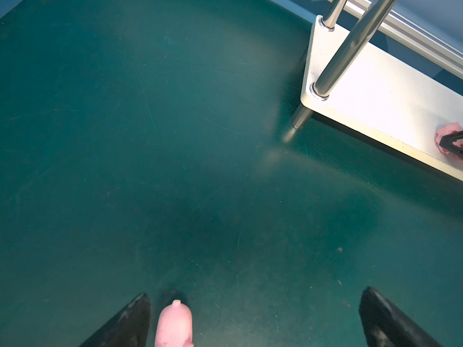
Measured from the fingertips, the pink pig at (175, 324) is 128mm away.
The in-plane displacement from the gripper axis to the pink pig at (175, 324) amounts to 67mm to the left and 98mm down.
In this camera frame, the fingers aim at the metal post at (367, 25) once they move up.
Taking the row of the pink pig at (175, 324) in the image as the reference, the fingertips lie above it.
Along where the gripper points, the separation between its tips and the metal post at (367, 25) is 180mm.
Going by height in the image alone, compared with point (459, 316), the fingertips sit higher.
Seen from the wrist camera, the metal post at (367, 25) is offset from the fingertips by 112mm to the right.
